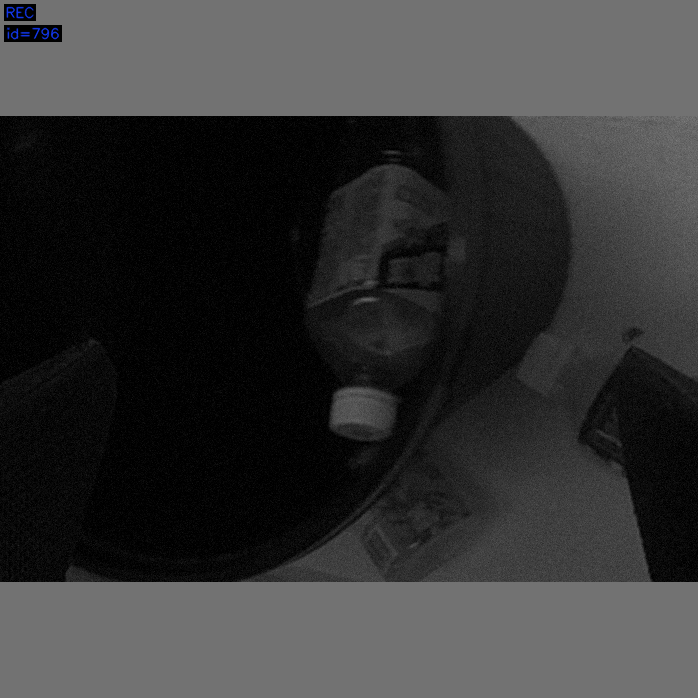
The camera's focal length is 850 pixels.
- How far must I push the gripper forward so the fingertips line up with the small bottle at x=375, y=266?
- 17.7 centimetres.
